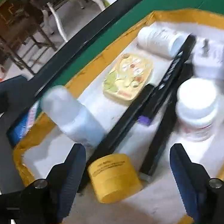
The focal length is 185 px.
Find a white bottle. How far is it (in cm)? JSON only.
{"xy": [72, 115], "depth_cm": 16.3}
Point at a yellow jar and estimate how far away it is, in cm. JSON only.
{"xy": [114, 177], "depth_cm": 14.3}
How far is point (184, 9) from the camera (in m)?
0.240
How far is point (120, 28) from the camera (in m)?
0.332
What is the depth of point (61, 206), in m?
0.067
